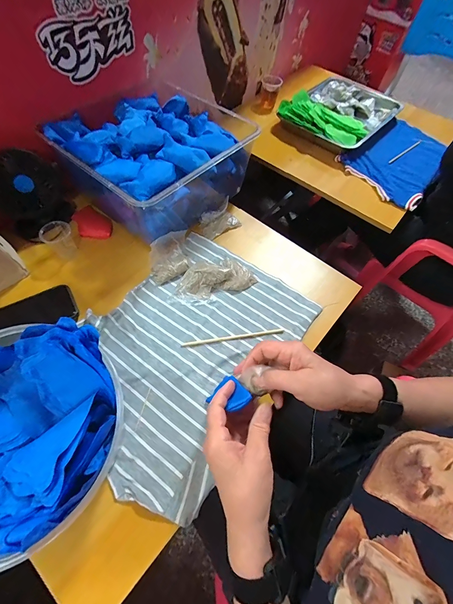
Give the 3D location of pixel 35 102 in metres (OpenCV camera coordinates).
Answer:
(-0.320, -0.335, 0.475)

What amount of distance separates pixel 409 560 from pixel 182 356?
32.3 centimetres

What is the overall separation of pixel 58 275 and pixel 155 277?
172 millimetres

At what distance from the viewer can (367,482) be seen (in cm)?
27.9

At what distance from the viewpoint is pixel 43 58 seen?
0.46 m

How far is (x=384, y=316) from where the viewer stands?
1134 mm

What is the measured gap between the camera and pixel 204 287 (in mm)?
497

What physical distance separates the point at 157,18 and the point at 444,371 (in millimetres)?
1340

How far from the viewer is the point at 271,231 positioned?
0.58m

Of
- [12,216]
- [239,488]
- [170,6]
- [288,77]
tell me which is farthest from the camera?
[288,77]

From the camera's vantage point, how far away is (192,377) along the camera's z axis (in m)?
0.42

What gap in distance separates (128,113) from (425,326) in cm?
125.3

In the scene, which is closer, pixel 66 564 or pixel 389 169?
pixel 66 564

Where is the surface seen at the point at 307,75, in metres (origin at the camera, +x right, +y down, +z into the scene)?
(0.306, -0.851, 1.063)

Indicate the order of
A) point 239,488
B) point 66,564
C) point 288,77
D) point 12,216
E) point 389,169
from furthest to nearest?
point 288,77 → point 389,169 → point 12,216 → point 66,564 → point 239,488

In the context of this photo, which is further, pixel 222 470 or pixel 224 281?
pixel 224 281

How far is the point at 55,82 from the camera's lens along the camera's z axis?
19.06 inches

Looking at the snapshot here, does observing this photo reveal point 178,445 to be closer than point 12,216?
Yes

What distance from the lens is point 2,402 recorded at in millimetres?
335

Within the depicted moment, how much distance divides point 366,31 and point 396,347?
1390 mm

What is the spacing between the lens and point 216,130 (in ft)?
1.72

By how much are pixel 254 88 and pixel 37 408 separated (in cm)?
105.5

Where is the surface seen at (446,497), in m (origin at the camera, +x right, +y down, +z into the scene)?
(0.174, 0.154, 0.223)
